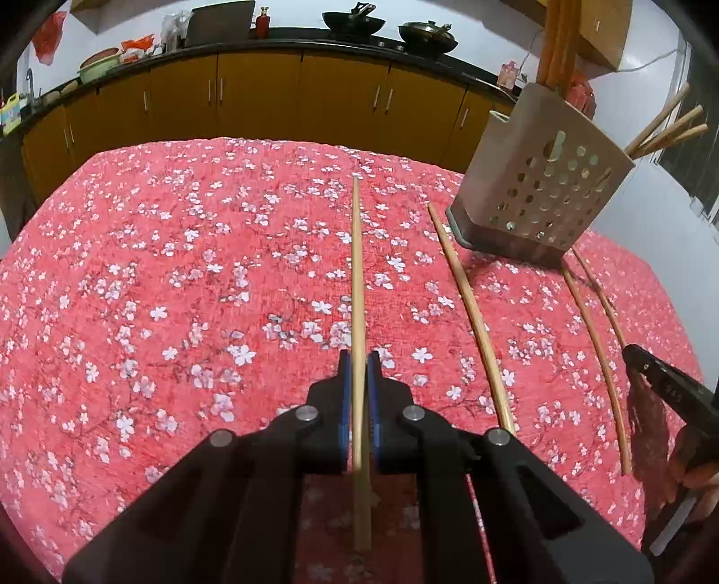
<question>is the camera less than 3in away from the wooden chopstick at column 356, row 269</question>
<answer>No</answer>
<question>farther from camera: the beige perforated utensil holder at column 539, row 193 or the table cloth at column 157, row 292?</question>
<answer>I think the beige perforated utensil holder.</answer>
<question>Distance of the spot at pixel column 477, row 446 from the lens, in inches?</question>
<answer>2.6in from the camera.</answer>
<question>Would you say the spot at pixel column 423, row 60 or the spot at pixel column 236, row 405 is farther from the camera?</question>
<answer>My answer is the spot at pixel column 423, row 60.</answer>
